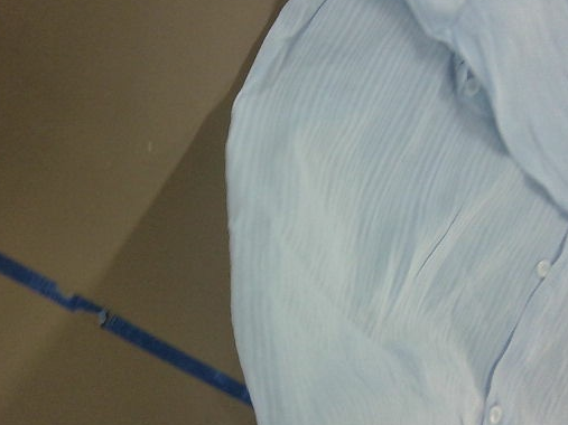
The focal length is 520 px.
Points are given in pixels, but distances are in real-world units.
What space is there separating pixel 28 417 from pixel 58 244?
4.03 inches

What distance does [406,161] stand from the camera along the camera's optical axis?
1.103 ft

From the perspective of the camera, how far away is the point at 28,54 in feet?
0.992

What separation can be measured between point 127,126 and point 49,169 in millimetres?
52

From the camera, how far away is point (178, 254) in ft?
1.056

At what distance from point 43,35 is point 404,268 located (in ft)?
0.854

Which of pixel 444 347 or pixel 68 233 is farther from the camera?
pixel 444 347

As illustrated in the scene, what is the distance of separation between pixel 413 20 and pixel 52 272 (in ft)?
0.913

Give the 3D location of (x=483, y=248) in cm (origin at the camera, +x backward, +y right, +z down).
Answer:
(-35.0, 13.1, 2.4)

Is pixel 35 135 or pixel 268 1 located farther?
pixel 268 1

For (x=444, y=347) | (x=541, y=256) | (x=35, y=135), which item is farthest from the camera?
(x=541, y=256)

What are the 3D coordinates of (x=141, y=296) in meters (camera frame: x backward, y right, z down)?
(-0.316, -0.087, 0.052)

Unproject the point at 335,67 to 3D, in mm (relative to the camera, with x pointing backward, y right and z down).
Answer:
(-337, 33, -93)

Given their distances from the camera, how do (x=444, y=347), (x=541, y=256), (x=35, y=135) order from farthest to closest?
(x=541, y=256) > (x=444, y=347) > (x=35, y=135)

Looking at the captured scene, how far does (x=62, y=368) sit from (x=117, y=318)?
0.042m

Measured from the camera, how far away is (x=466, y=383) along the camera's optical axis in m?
0.335

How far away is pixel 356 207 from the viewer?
324 mm

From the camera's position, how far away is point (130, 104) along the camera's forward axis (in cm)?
31.7

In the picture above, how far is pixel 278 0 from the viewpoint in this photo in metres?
0.340

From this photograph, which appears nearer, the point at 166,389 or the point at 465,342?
the point at 166,389

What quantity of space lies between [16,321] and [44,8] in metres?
0.186

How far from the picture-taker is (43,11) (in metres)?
0.305

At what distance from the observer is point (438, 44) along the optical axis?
0.351 meters
